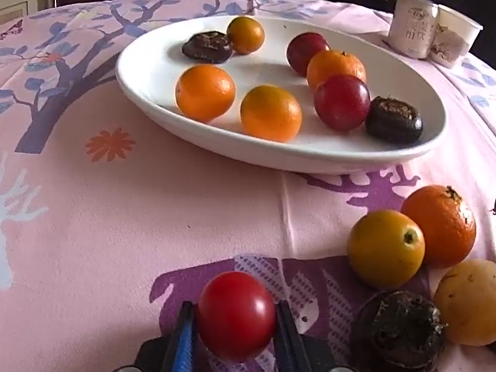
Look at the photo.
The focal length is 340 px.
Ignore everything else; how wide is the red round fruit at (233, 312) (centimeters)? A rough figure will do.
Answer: 3 centimeters
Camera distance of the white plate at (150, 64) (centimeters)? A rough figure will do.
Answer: 25 centimeters
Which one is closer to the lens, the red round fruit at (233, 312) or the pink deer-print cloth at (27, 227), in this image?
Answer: the red round fruit
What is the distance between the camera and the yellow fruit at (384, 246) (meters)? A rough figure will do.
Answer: 0.13 meters
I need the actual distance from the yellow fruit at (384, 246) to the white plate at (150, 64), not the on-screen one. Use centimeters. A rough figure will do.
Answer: 22 centimeters
